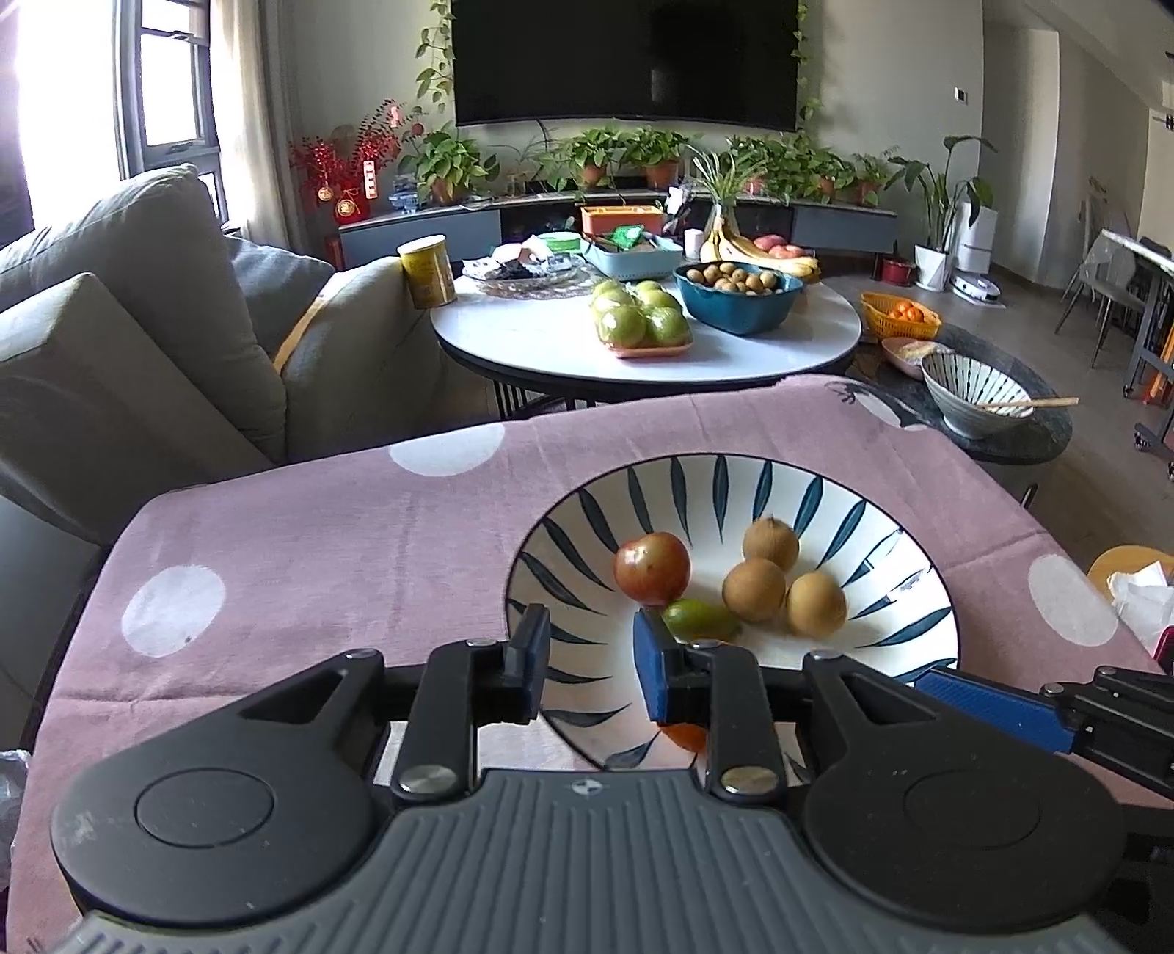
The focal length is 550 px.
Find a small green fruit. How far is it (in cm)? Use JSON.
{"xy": [701, 618], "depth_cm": 20.0}
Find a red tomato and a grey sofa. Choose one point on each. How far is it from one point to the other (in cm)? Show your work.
Red tomato: pixel (651, 567), depth ≈ 21.2 cm
Grey sofa: pixel (133, 346), depth ≈ 34.6 cm
Difference in the image plane ≈ 45.0 cm
Depth difference = 34.6 − 21.2 = 13.4 cm
Straight-line distance = √(difference in the image plane² + depth difference²) = √(45.0² + 13.4²) = 47.0 cm
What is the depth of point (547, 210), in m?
2.027
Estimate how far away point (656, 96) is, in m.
1.939
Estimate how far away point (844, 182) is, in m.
2.095
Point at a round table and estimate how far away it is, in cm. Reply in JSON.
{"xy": [558, 346], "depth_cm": 72.0}
